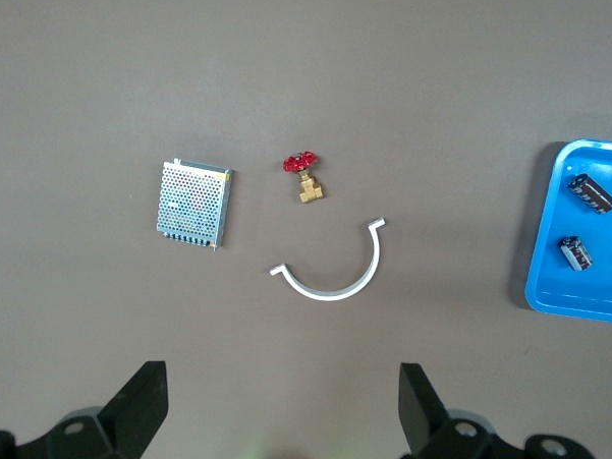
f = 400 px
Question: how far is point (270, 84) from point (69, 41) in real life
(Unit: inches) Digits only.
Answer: 13.0

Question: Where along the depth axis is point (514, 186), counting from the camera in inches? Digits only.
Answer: 23.8

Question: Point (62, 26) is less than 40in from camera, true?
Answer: Yes.

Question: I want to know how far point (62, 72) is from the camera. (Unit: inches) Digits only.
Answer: 25.1

